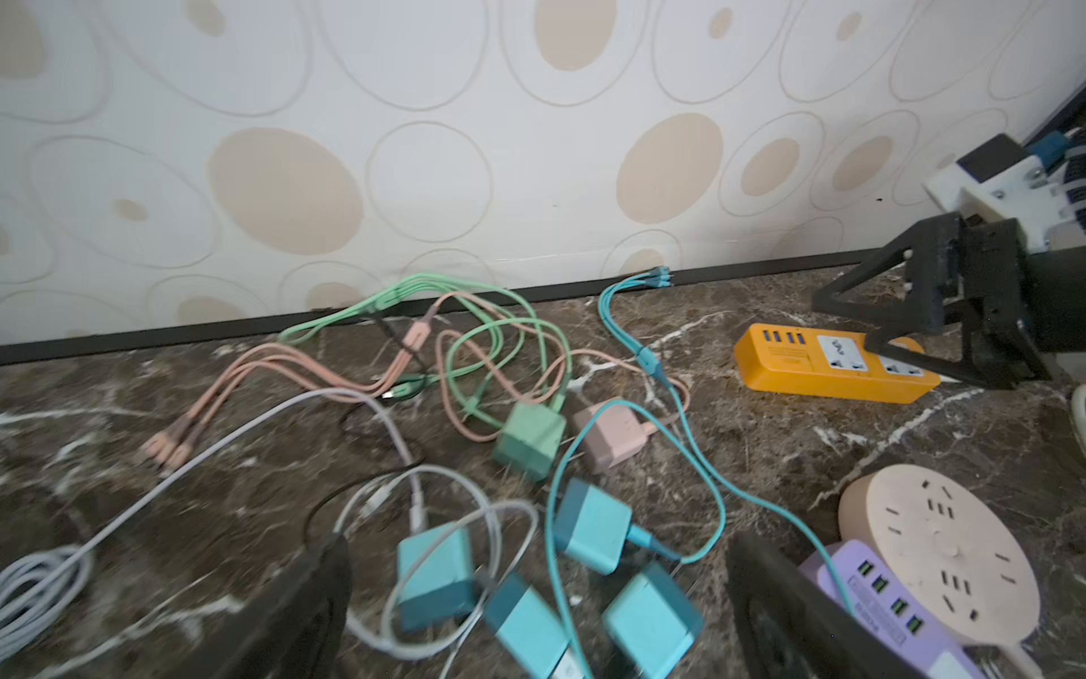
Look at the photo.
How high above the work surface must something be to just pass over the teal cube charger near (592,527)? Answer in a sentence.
It reaches 1.0 inches.
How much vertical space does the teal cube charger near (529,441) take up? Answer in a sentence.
It stands 1.3 inches high.
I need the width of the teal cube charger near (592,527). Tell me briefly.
Probably around 1.8 inches.
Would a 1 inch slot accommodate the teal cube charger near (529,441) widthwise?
no
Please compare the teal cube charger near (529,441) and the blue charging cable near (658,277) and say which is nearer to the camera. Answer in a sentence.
That would be the teal cube charger.
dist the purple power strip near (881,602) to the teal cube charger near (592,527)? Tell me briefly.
Somewhere around 7.1 inches.
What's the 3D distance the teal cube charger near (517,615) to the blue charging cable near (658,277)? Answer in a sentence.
It comes to 13.4 inches.
